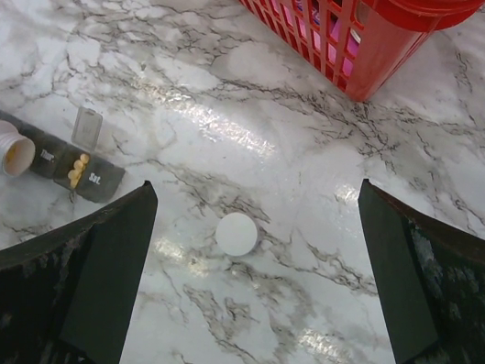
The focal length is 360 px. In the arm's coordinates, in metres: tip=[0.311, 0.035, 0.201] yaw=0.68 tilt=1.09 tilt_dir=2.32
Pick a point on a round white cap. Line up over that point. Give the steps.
Round white cap: at (236, 231)
Spot straight below the gripper: (290, 210)
Gap right in the image ≈ -0.048 m
Gap up in the image ≈ -0.018 m
Image right, in the arm's axes = (cos(yaw), sin(yaw)) = (cos(0.68), sin(0.68)) = (0.778, 0.629)
Image up, in the arm's axes = (-sin(yaw), cos(yaw)) = (-0.629, 0.778)
Move = gap right * image right + gap up * image up = -0.048 * (0.778, 0.629) + (-0.018) * (-0.629, 0.778) = (-0.026, -0.044) m
Goal = tip + move = (0.311, 0.035) + (-0.026, -0.044) = (0.285, -0.009) m
Distance to move = sqrt((-0.026)^2 + (-0.044)^2) = 0.051 m
Lined up before the move (within 0.02 m)? 0.051 >= 0.02, so no
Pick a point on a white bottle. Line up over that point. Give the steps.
White bottle: at (5, 151)
Spot straight below the gripper: (290, 210)
Gap right in the image ≈ -0.224 m
Gap up in the image ≈ 0.047 m
Image right, in the arm's axes = (cos(yaw), sin(yaw)) = (cos(0.68), sin(0.68)) = (0.778, 0.629)
Image up, in the arm's axes = (-sin(yaw), cos(yaw)) = (-0.629, 0.778)
Move = gap right * image right + gap up * image up = -0.224 * (0.778, 0.629) + 0.047 * (-0.629, 0.778) = (-0.204, -0.104) m
Goal = tip + move = (0.311, 0.035) + (-0.204, -0.104) = (0.107, -0.069) m
Distance to move = sqrt((-0.204)^2 + (-0.104)^2) = 0.229 m
Lined up before the move (within 0.02 m)? 0.229 >= 0.02, so no
